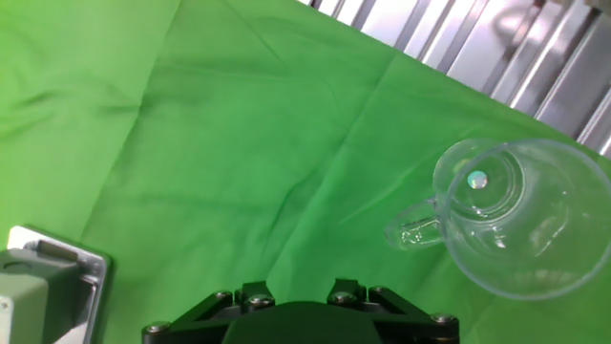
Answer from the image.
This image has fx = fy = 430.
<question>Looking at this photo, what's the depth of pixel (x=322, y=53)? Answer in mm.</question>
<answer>364mm</answer>
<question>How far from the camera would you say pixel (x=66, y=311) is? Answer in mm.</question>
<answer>409mm</answer>
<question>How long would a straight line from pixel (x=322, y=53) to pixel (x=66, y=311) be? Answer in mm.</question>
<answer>338mm</answer>
